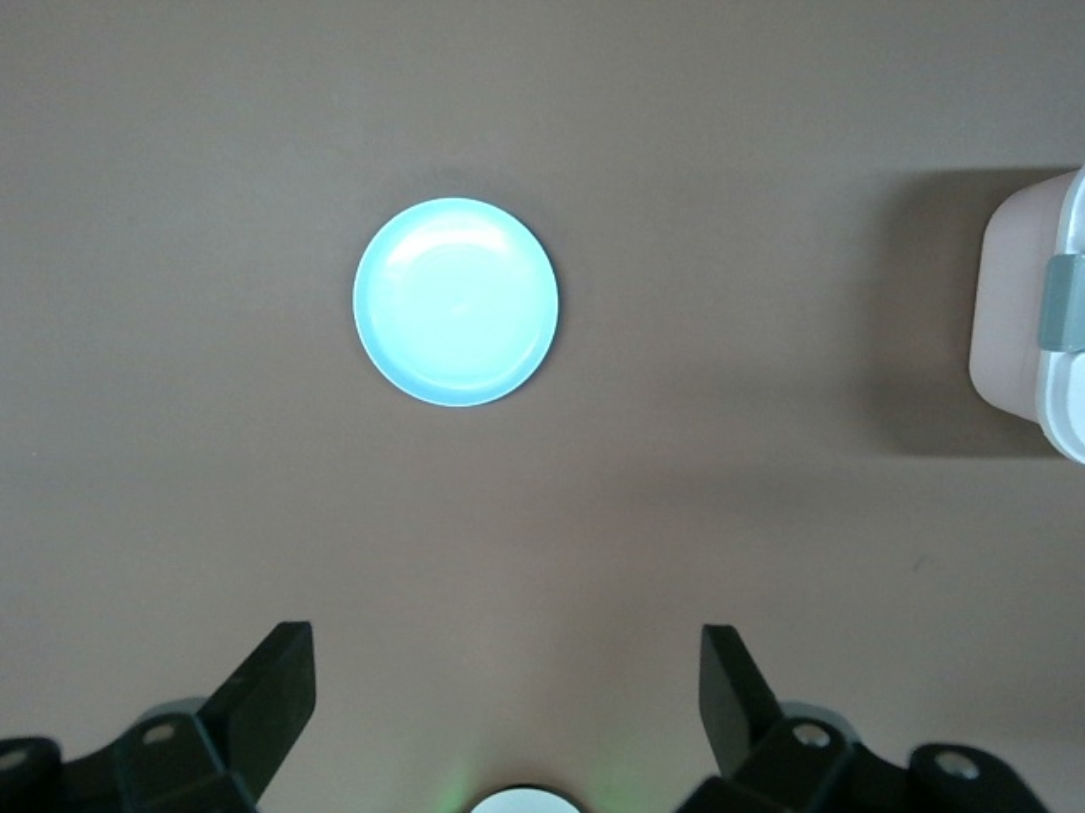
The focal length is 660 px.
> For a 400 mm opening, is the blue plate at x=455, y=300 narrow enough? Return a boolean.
true
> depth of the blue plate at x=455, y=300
The range from the camera to the blue plate at x=455, y=300 is 23.8 in.
